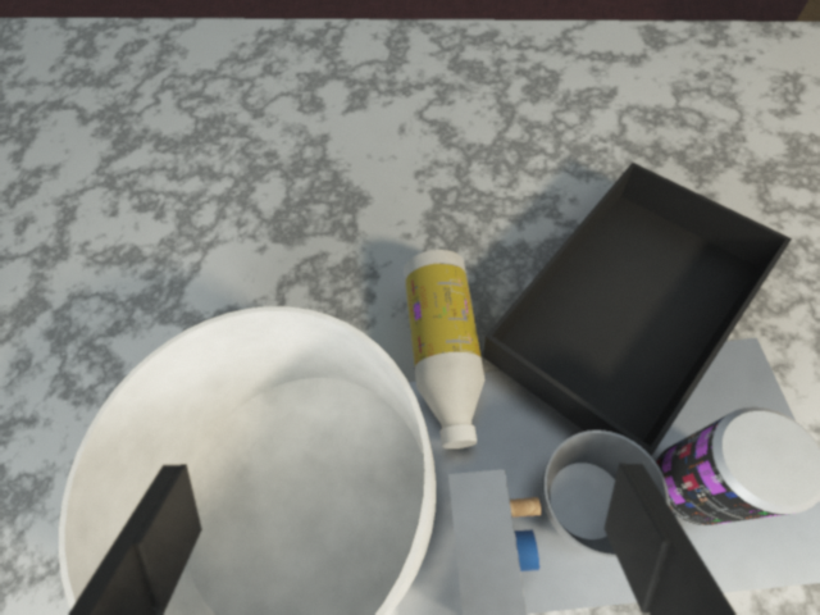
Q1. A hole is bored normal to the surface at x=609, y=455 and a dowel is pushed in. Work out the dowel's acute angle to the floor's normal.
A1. About 76°

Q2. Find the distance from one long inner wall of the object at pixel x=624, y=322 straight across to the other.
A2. About 15.3 cm

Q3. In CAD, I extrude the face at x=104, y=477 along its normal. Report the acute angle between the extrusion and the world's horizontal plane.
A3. About 0°

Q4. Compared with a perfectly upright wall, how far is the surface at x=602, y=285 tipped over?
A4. About 90°

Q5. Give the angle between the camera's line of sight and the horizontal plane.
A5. About 62°

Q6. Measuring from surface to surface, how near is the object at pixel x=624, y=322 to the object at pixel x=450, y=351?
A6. About 0.5 cm

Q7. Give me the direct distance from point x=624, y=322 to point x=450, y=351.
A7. About 18.7 cm

